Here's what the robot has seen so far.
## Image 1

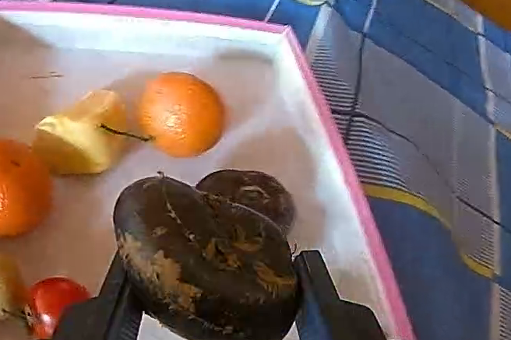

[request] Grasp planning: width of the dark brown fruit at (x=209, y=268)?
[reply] 0.043 metres
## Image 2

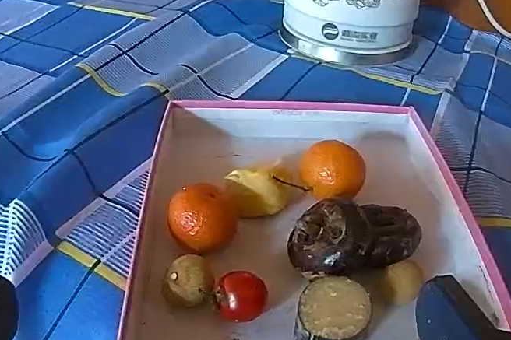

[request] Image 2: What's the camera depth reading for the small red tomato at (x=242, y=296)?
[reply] 0.218 metres
